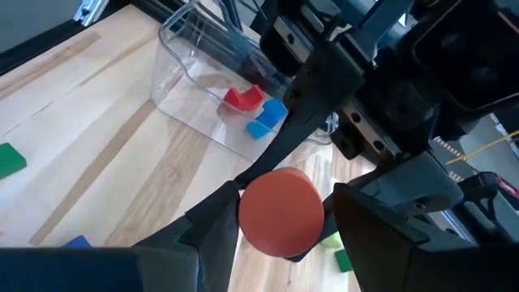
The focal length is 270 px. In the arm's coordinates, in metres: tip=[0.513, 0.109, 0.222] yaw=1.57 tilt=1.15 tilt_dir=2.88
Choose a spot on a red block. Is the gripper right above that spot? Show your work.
Red block: at (246, 100)
Spot straight below the gripper: below the image
Error right in the image ≈ 0.058 m
Error up in the image ≈ 0.291 m
Image right, in the arm's axes = (cos(yaw), sin(yaw)) = (cos(1.57), sin(1.57)) = (0.001, 1.000)
Image up, in the arm's axes = (-sin(yaw), cos(yaw)) = (-1.000, 0.001)
Move = error right * image right + error up * image up = 0.058 * (0.001, 1.000) + 0.291 * (-1.000, 0.001) = (-0.291, 0.058) m
Target = tip + move = (0.513, 0.109) + (-0.291, 0.058) = (0.222, 0.167) m
Distance to move = sqrt((-0.291)^2 + 0.058^2) = 0.297 m
Lined up (within 0.02 m)? 0.297 >= 0.02, so no
